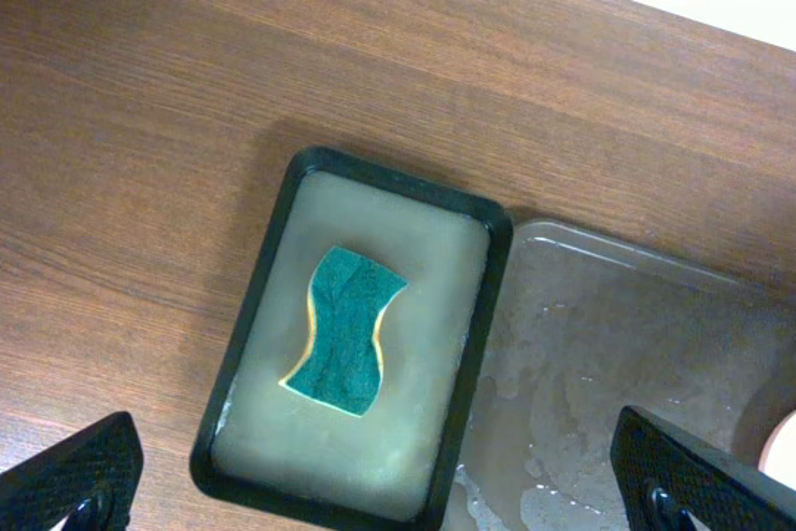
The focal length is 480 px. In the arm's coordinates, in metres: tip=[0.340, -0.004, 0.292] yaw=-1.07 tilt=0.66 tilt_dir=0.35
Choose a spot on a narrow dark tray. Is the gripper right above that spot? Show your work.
Narrow dark tray: pixel (317, 160)
Where the gripper would land: (336, 379)
Offset right in the image ≈ -0.020 m
Offset up in the image ≈ 0.176 m
Image right, in the arm's axes = (cos(yaw), sin(yaw)) = (cos(-1.07), sin(-1.07)) = (0.480, -0.877)
Image up, in the arm's axes = (-sin(yaw), cos(yaw)) = (0.877, 0.480)
Move = offset right * image right + offset up * image up = -0.020 * (0.480, -0.877) + 0.176 * (0.877, 0.480) = (0.145, 0.102) m
Goal = tip + move = (0.340, -0.004) + (0.145, 0.102) = (0.485, 0.098) m
Distance to move = sqrt(0.145^2 + 0.102^2) = 0.177 m
Lined up (within 0.02 m)? 0.177 >= 0.02, so no
